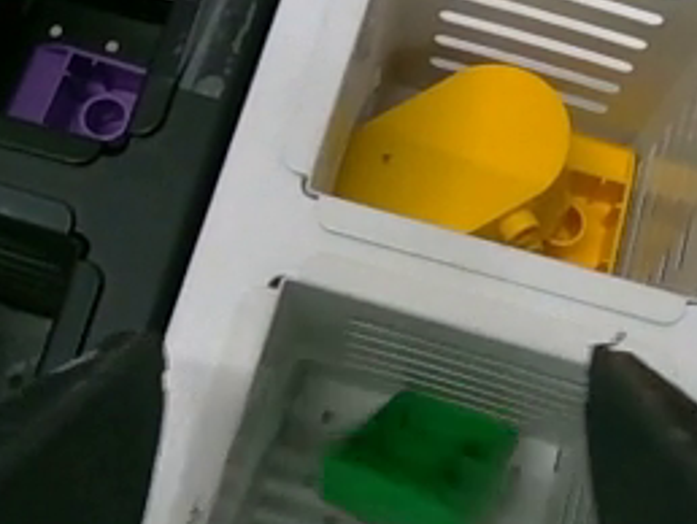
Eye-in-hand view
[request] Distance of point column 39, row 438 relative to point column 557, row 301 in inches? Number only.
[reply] 4.2
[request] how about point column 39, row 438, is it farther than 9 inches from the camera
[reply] no
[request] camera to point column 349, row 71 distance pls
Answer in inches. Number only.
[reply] 8.0
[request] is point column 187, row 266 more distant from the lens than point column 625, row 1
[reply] no
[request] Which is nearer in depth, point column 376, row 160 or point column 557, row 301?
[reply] point column 557, row 301
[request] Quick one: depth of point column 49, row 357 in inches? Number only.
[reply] 7.3
